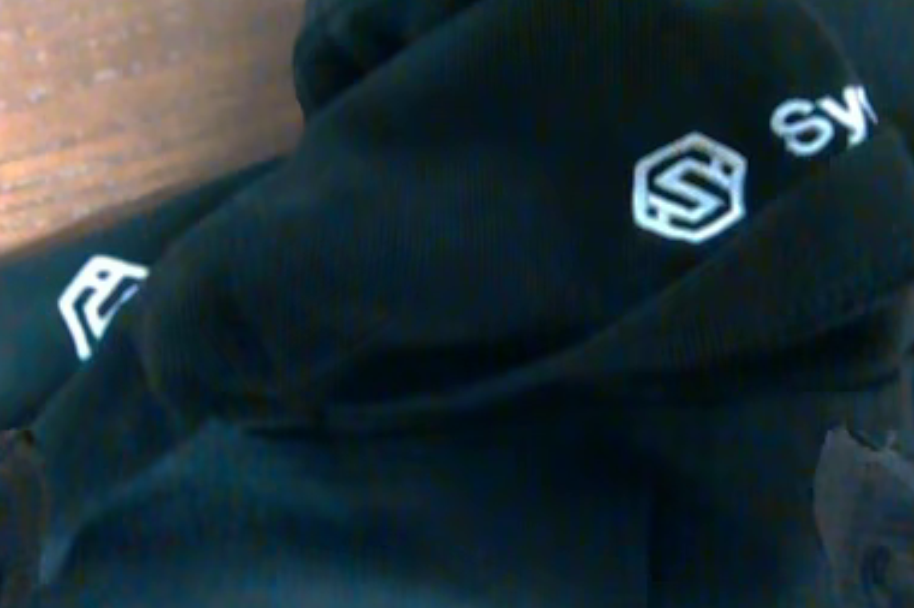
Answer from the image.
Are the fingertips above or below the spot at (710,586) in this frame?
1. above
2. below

1.

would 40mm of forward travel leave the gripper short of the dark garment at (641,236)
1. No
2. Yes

2.

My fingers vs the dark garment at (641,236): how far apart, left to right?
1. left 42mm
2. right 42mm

2.

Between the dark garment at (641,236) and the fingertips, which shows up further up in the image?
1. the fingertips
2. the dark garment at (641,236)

2.

